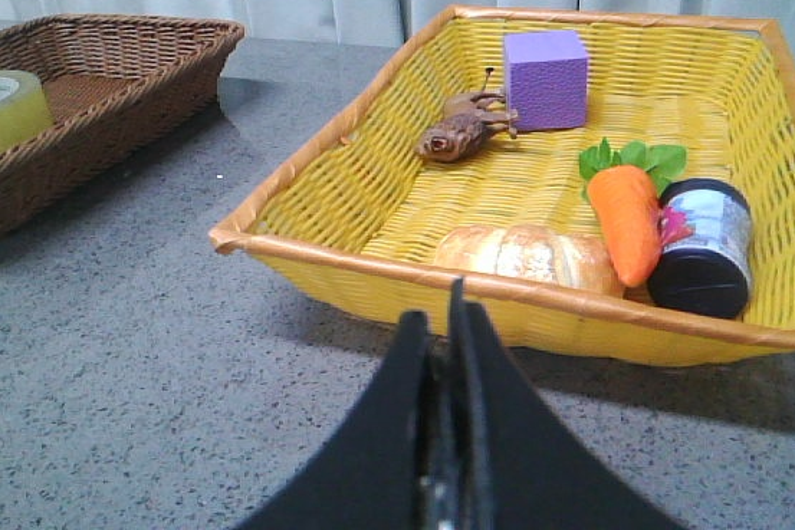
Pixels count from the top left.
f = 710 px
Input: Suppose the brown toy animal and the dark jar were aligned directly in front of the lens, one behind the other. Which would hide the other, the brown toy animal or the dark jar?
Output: the dark jar
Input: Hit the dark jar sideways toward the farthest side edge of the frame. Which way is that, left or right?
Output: left
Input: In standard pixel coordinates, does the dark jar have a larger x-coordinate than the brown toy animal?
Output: yes
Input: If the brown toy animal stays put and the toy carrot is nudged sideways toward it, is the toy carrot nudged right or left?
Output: left
